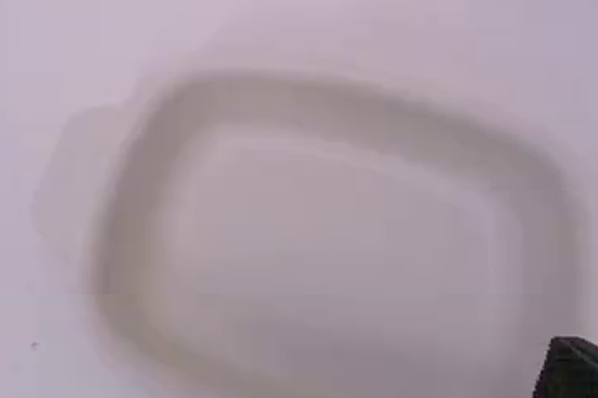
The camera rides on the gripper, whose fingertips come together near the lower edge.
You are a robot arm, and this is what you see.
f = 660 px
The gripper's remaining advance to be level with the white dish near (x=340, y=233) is 171 mm.
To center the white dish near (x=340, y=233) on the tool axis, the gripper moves 49 mm to the right and 89 mm down.
